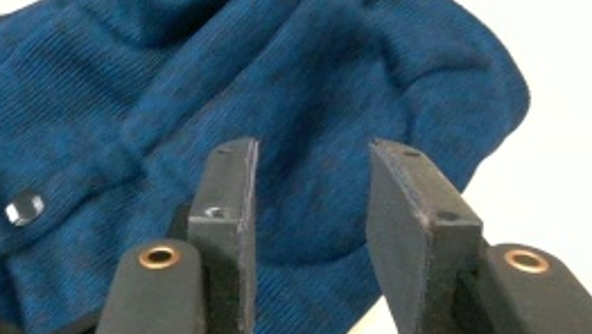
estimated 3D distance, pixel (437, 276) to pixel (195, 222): 4 centimetres
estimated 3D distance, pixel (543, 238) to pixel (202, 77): 13 centimetres
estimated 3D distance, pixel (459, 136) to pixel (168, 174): 10 centimetres
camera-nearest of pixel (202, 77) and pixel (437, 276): Pixel (437, 276)
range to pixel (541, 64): 21 centimetres
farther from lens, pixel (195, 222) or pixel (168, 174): Pixel (168, 174)
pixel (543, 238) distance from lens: 18 centimetres
